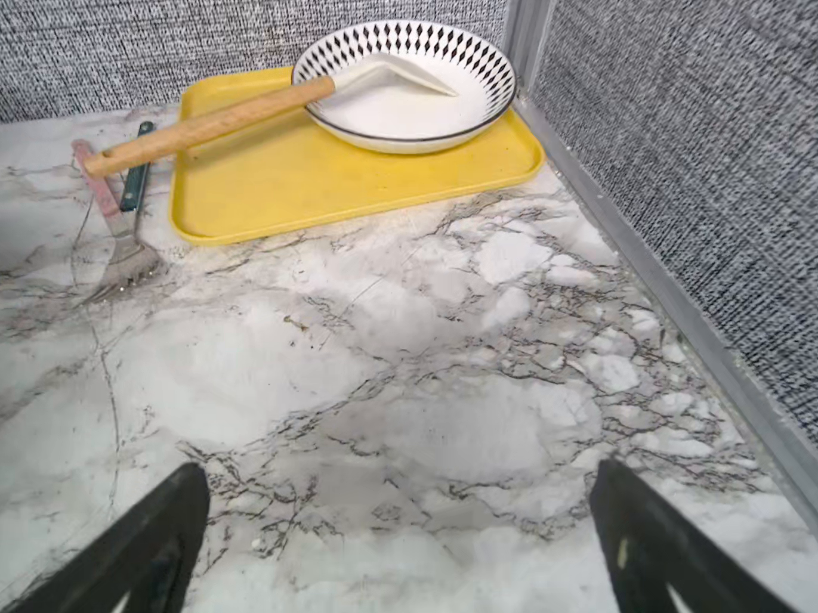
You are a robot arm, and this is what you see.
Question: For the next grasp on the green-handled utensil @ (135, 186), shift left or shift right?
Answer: Left

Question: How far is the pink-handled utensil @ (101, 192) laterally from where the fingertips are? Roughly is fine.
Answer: Left 10 in

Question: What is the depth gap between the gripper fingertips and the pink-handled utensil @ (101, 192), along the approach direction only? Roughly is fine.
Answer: 10 in

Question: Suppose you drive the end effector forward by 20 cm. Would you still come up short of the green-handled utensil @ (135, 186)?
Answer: Yes

